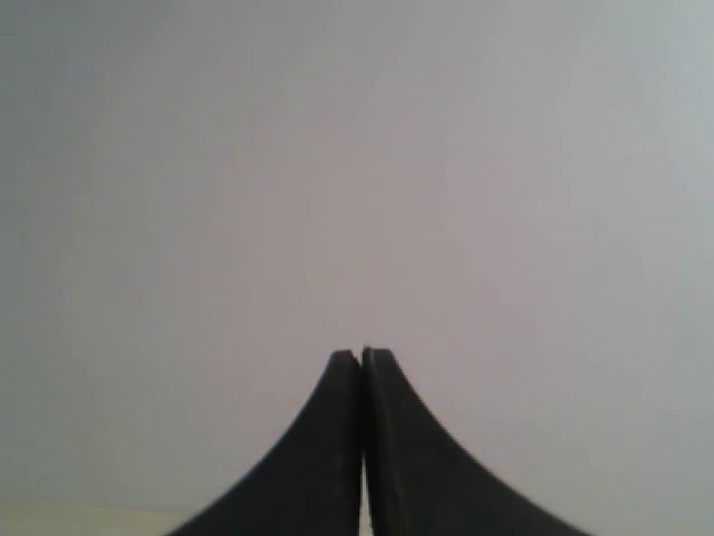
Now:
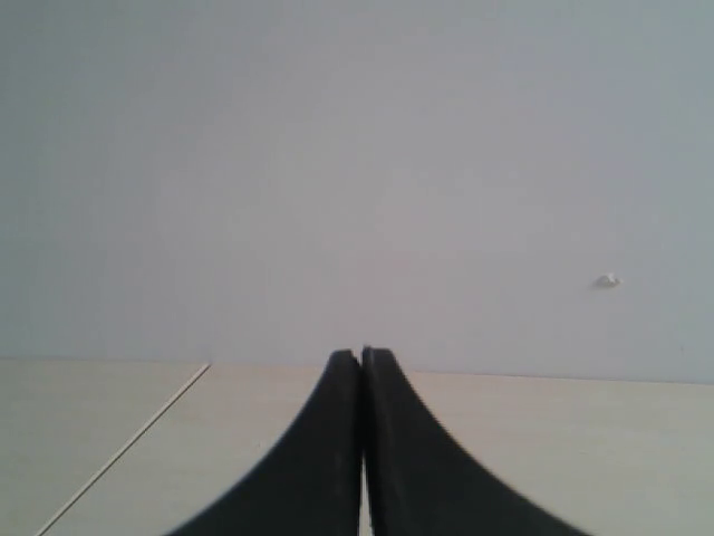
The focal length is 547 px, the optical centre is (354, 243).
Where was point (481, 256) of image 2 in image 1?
[264, 390]
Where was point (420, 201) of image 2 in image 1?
[213, 327]
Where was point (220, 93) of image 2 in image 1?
[15, 179]
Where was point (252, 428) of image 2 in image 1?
out of view
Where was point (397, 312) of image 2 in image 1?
[167, 441]
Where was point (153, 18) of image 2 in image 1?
out of view
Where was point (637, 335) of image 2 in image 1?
hidden
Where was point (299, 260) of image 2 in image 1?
[65, 373]
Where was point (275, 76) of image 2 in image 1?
[84, 177]
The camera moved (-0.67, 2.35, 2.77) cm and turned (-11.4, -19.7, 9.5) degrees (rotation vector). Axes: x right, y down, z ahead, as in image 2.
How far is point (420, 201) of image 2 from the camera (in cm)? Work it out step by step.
Match in image 1: (213, 327)
Lens distortion: small
Corrected for the turn = (213, 327) rotated by (11.4, 19.7, -9.5) degrees = (411, 222)
Shift in y = 222 - 201 = 21 px
Pixels from centre = 222 - 243 = -21 px
Depth = (focal length * move down - pixels from centre * move ahead) / shift = (547 * 2.35 - (-21) * 2.77) / 21 = (1285.45 - (-58.17)) / 21 = 1343.62 / 21 = 64.0 cm
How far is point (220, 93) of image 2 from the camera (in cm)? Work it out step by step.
Match in image 1: (15, 179)
Lens distortion: small
Corrected for the turn = (15, 179) rotated by (11.4, 19.7, -9.5) degrees = (217, 118)
Shift in y = 118 - 93 = 25 px
Pixels from centre = 118 - 243 = -125 px
Depth = (focal length * move down - pixels from centre * move ahead) / shift = (547 * 2.35 - (-125) * 2.77) / 25 = (1285.45 - (-346.25)) / 25 = 1631.7 / 25 = 65.3 cm
